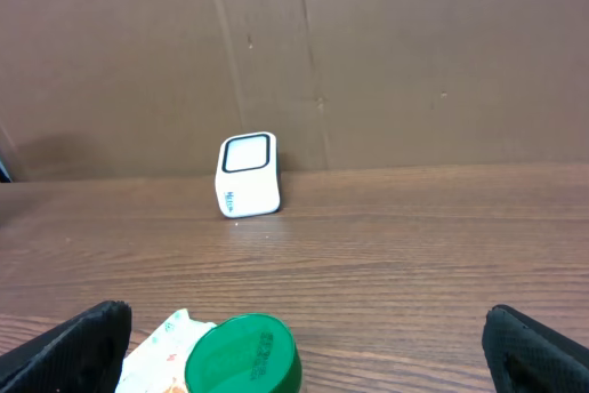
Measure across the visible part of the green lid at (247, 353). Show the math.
True size ≈ 6.5 cm
Endpoints: (191, 353), (297, 353)
Size in the image = 297 - 191 = 106 px
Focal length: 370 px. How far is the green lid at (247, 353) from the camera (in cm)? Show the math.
Distance = focal length × true size / size in the image = 370 × 6.5 / 106 = 22.7 cm
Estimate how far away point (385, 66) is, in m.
0.56
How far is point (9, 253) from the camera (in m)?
0.56
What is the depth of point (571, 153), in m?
0.54
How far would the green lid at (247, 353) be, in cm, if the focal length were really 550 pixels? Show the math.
Distance = focal length × true size / size in the image = 550 × 6.5 / 106 = 33.7 cm
